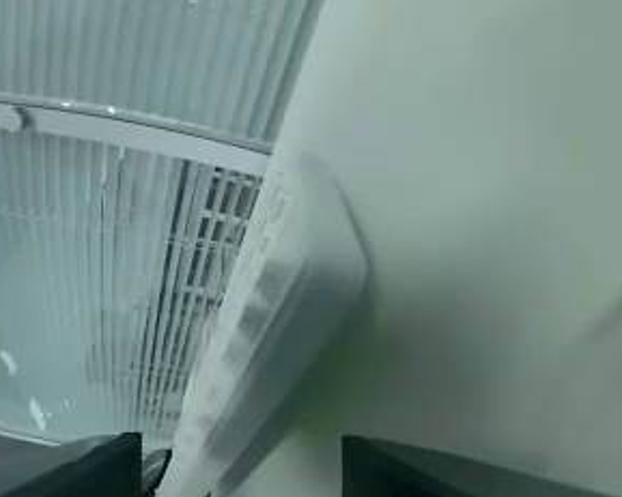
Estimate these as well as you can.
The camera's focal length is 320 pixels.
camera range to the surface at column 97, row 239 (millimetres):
427
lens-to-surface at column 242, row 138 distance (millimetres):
384
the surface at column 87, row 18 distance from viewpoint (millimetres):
262
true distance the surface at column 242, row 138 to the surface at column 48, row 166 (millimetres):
269
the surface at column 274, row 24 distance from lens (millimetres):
315
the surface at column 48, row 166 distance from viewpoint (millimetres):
347
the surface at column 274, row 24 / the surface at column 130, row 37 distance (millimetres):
157
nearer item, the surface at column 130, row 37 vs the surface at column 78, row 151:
surface at column 130, row 37
